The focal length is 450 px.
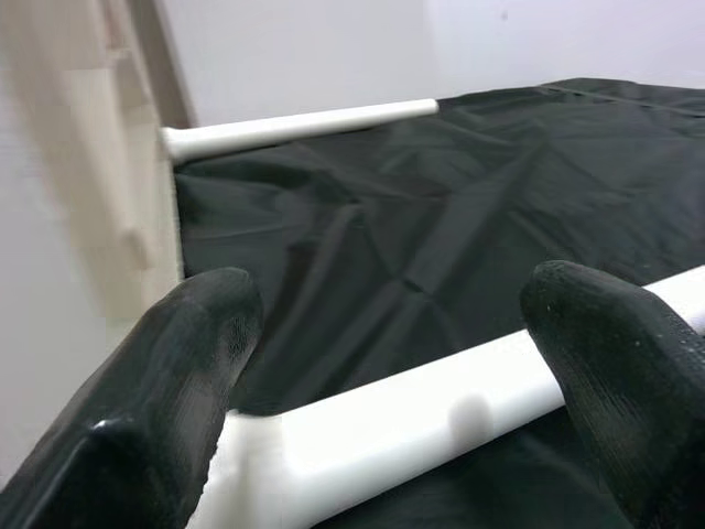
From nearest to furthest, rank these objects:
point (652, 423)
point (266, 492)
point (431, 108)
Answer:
1. point (652, 423)
2. point (266, 492)
3. point (431, 108)

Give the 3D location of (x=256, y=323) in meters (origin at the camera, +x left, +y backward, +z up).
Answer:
(0.021, -0.095, -0.013)

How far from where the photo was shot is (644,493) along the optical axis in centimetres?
6.5

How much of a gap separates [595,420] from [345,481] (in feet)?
0.298

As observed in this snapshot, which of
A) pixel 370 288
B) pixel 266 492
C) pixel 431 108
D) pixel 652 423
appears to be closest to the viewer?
pixel 652 423

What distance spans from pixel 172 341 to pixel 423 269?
10.17 inches

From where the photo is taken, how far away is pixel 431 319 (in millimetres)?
262

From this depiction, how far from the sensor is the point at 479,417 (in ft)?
0.529

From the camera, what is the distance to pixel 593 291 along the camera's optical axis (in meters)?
0.078

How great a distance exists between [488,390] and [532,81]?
0.800 metres

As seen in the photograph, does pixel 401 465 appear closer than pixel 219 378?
No

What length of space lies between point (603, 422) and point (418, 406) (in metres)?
0.090

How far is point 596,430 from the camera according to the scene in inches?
2.99

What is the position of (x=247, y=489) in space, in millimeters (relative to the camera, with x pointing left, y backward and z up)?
(33, -133, -67)

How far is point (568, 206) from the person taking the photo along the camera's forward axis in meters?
0.394

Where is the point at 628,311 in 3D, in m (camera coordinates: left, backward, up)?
(-0.043, -0.070, -0.007)

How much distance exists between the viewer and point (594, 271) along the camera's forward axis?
85mm

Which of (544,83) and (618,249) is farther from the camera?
(544,83)

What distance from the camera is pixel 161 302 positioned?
75mm

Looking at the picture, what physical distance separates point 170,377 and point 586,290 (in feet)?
0.231

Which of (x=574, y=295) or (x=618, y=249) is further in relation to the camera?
(x=618, y=249)

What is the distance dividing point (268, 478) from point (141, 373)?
0.301 ft

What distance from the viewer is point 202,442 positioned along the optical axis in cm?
6.7
